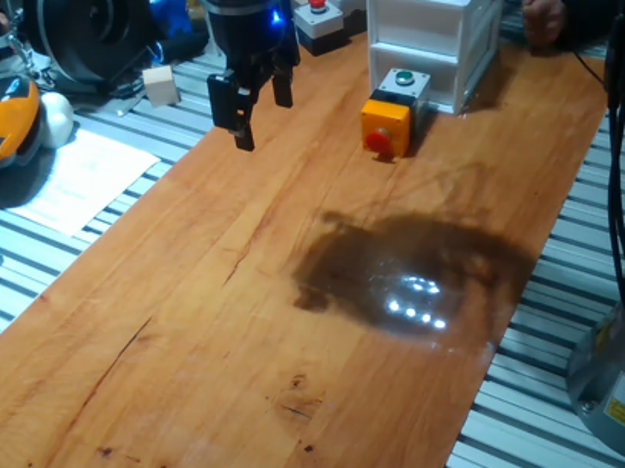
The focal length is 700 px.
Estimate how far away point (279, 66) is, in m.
0.79
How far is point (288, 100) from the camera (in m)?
0.85
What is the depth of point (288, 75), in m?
0.83
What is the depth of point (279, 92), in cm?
85.1
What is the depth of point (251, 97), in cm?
76.1
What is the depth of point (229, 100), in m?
0.73
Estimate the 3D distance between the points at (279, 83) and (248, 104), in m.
0.09
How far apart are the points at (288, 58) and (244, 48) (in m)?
0.12
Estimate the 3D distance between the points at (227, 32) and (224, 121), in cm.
9.3
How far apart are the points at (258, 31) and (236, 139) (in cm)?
13.0
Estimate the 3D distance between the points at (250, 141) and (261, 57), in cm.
9.3
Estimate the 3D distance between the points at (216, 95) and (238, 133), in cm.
6.1
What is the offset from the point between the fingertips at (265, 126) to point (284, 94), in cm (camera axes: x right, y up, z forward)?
2.1, 4.1, 1.1
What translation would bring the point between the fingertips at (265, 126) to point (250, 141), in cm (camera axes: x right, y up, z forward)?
-1.2, -2.6, -4.2
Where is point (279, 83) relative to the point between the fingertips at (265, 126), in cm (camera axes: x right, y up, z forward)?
1.6, 5.1, 0.2
